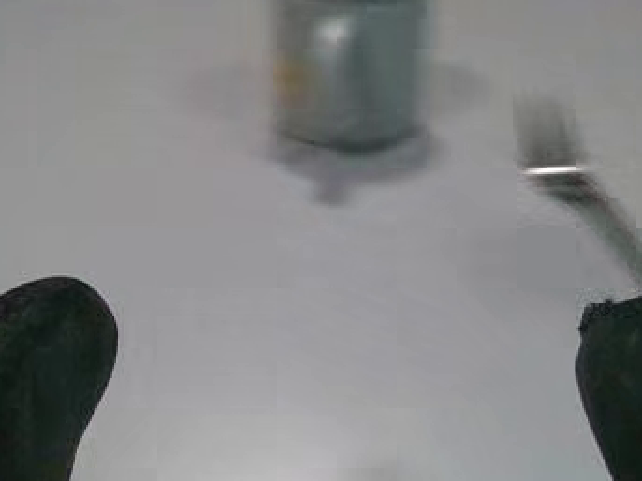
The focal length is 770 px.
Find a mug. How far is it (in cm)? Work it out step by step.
Position in the image: (350, 51)
Edges: (274, 52), (422, 52)
Size in pixels = 422 − 274 = 148 px
True size ≈ 7.0 cm
Depth = focal length × true size / size in pixels = 770 × 7.0 / 148 = 36.4 cm
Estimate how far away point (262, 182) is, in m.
0.354
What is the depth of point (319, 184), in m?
0.352
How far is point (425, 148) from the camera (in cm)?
37.8
